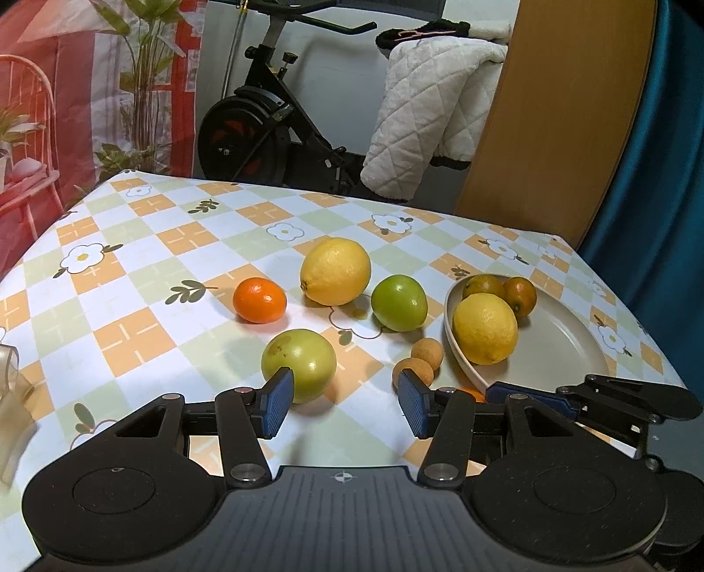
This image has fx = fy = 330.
Question: How much is the distance from point (452, 377) to point (428, 333)? Report lengths in cm. No need to be exact. Number only.
Answer: 5

Question: How far is point (192, 278) located from point (157, 299)? Report lengths in cm. No need to be exact. Number only.
Answer: 4

Question: Along the viewing direction, how far away is point (157, 299)? Report lengths in cm. No need to be exact. Number only.
Answer: 25

Question: What's the camera's distance to point (90, 185)? Report lengths in cm. No need to be exact. Number only.
Answer: 65

Question: What depth would a depth sensor at the camera report for point (452, 377)? Report lengths in cm. No need to be exact. Number only.
Answer: 25

Question: Quick one: depth of point (192, 278)? Report lengths in cm. No need to be exact. Number only.
Answer: 28

Question: please estimate depth for point (68, 380)
Report lengths in cm. No need to be exact. Number only.
Answer: 17

Question: Please tell me the depth of point (289, 137) as seen from the camera. Report lengths in cm. No need to be exact. Number only.
Answer: 110

